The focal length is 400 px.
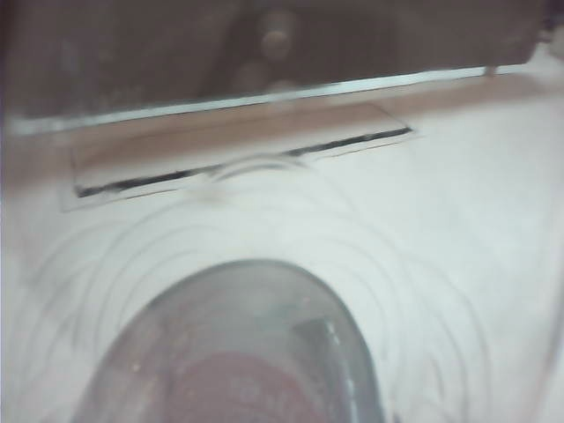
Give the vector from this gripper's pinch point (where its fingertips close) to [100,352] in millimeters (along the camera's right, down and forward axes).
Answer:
(-97, 41, 131)

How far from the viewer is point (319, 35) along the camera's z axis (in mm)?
504

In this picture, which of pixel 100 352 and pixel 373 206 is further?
pixel 373 206

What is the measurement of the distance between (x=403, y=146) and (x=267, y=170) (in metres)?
0.16

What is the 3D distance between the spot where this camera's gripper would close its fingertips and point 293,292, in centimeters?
19.1

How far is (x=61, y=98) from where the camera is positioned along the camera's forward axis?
0.42 metres

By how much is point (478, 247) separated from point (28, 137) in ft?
1.47

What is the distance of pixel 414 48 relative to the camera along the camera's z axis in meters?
0.58

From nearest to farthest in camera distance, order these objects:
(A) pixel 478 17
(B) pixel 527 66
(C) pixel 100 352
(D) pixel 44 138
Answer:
(C) pixel 100 352
(D) pixel 44 138
(A) pixel 478 17
(B) pixel 527 66

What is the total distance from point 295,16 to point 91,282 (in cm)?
37.4

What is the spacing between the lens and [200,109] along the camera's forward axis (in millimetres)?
498

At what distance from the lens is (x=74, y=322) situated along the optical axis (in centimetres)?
23.9

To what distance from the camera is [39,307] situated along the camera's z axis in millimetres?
248

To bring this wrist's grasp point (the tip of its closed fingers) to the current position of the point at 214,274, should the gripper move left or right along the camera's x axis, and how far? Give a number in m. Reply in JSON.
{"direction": "left", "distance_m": 0.045}

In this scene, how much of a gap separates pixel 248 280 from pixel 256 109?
28.5 centimetres

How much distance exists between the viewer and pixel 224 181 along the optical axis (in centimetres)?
37.3

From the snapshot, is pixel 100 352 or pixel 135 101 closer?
pixel 100 352

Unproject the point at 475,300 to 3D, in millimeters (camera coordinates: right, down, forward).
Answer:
(126, 60, 273)

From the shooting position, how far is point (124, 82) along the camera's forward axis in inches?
17.08

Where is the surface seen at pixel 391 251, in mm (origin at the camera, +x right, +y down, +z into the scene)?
(79, 30, 309)

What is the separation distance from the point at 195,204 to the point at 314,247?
0.366 feet

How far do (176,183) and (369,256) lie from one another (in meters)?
0.19

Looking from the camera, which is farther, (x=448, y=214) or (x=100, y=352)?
(x=448, y=214)

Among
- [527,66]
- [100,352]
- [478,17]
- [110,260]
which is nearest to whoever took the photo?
[100,352]

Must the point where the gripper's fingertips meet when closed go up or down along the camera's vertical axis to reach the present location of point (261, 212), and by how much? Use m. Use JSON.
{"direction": "up", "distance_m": 0.038}

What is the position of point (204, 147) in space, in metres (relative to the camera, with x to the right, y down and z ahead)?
(-0.091, -0.069, 0.424)

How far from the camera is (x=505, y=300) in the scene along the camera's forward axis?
27.5 cm
